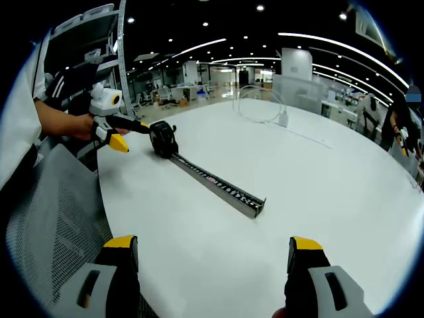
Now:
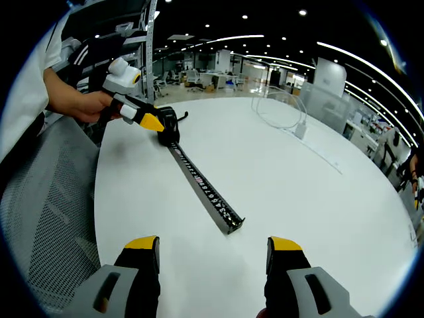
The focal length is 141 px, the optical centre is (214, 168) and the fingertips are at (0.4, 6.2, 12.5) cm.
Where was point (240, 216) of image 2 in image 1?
[261, 198]
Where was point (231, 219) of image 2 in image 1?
[253, 203]
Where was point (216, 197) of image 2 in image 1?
[233, 189]
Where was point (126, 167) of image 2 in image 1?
[131, 184]
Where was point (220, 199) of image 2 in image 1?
[238, 190]
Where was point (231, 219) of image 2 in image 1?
[254, 203]
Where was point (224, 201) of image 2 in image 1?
[242, 190]
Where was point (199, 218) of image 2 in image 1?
[220, 212]
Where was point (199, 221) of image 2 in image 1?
[221, 214]
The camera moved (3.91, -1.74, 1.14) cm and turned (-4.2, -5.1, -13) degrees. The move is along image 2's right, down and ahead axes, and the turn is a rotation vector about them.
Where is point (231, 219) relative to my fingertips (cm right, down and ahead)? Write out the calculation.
In image 1: (253, 203)
Lens distortion: small
Corrected for the turn = (253, 203) rotated by (4.2, 5.1, 13) degrees = (258, 202)
Shift in x = 258 − 231 = 27 px
Pixels from centre = 258 − 214 = 44 px
Depth = (focal length × move right − pixels from centre × move ahead) ÷ shift = (141 × 3.91 − 44 × 1.14) ÷ 27 = (551.31 − 50.16) ÷ 27 = 501.15 ÷ 27 = 18.6 cm
Right of the camera ≈ 2.4 cm
Down from the camera ≈ 7.1 cm
Offset = (right, down, depth) − fingertips = (2.4, 7.1, 18.6) − (0.4, 6.2, 12.5) = (2.0, 0.9, 6.1) cm
Is that point where the fingertips would close? no
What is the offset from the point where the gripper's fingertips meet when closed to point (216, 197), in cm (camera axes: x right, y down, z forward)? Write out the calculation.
In image 1: (233, 189)
Lens distortion: small
Corrected for the turn = (233, 189) rotated by (4.2, 5.1, 13) degrees = (242, 184)
Shift in x = 242 − 216 = 26 px
Pixels from centre = 242 − 214 = 28 px
Depth = (focal length × move right − pixels from centre × move ahead) ÷ shift = (141 × 3.91 − 28 × 1.14) ÷ 26 = (551.31 − 31.92) ÷ 26 = 519.39 ÷ 26 = 20.0 cm
Right of the camera = (x − centre x) × depth ÷ focal length = (216 − 214) × 20.0 ÷ 141 = 0.3 cm
Down from the camera = (y − centre y) × depth ÷ focal length = (197 − 168) × 20.0 ÷ 141 = 4.1 cm
Offset = (right, down, depth) − fingertips = (0.3, 4.1, 20.0) − (0.4, 6.2, 12.5) = (-0.1, -2.1, 7.5) cm
Is that point where the fingertips would close? no
